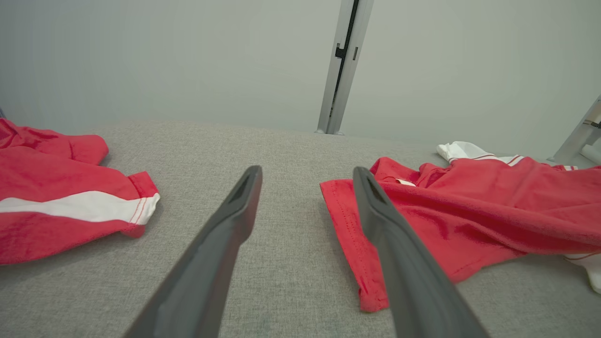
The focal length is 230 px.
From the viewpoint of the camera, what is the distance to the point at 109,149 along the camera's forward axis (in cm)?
30.4

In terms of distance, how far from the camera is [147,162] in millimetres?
286

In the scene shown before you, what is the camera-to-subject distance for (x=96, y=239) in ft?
0.619

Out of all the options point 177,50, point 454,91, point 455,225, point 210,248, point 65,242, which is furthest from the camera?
point 454,91

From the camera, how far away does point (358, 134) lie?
0.783 meters

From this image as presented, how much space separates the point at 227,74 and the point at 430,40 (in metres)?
0.583

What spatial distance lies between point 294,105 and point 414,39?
0.385 meters

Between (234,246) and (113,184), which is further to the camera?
(113,184)

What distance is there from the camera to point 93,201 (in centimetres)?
19.3

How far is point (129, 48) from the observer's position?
0.590 meters

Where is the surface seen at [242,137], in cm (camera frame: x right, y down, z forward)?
(-9.4, -4.0, 37.9)

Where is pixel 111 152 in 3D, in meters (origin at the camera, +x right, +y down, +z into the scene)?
(-0.249, -0.011, 0.296)

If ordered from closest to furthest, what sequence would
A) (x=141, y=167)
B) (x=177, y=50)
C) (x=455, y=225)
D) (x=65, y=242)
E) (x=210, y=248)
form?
(x=210, y=248)
(x=65, y=242)
(x=455, y=225)
(x=141, y=167)
(x=177, y=50)

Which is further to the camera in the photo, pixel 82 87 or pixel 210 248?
pixel 82 87

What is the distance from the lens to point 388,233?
72 mm

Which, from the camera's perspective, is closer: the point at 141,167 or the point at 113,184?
the point at 113,184

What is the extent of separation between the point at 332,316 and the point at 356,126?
0.663m

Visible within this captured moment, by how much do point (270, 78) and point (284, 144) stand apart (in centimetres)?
36.1

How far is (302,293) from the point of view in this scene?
17.8cm

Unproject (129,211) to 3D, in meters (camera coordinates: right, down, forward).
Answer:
(-0.148, 0.044, 0.195)

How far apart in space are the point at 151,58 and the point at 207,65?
14.8cm

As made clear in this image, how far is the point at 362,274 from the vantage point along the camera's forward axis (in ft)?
0.584

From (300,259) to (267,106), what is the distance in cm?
57.2
